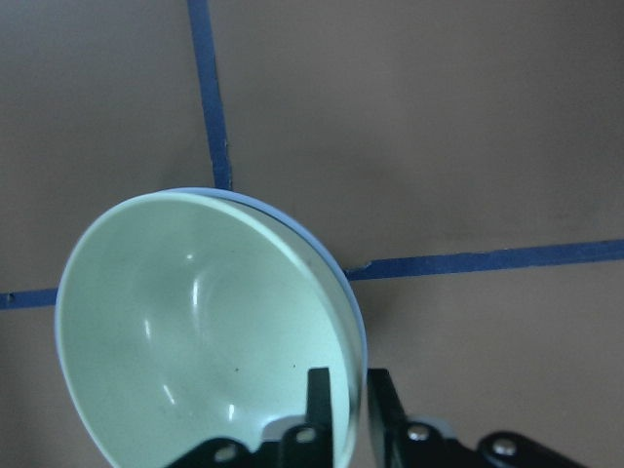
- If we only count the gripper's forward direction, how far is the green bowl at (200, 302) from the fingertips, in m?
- That'd be 0.073 meters.
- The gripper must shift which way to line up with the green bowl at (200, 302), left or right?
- Left for the green bowl at (200, 302).
